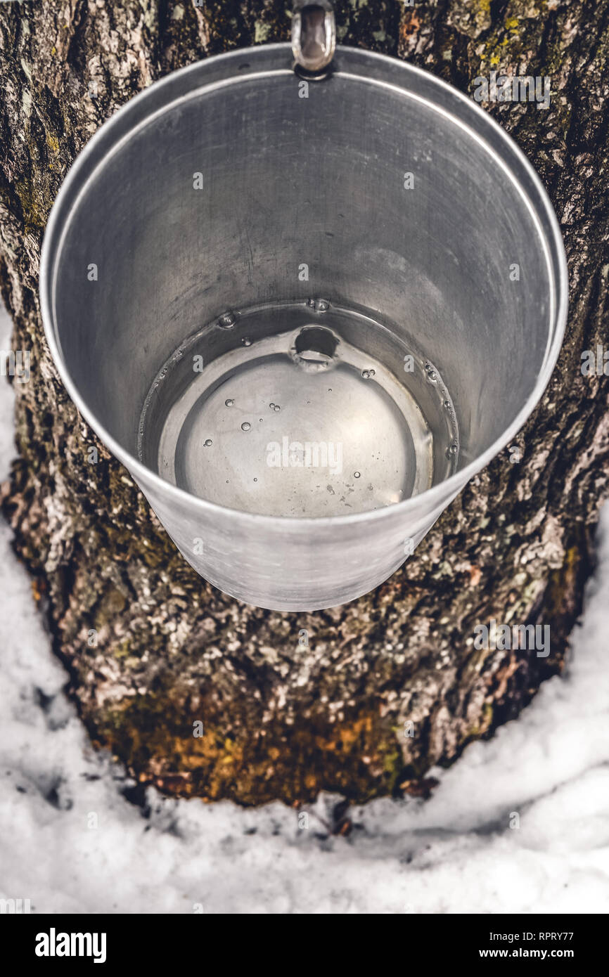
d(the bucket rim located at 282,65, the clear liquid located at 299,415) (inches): 8.3
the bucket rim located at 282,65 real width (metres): 0.255
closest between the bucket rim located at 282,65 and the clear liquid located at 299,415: bucket rim
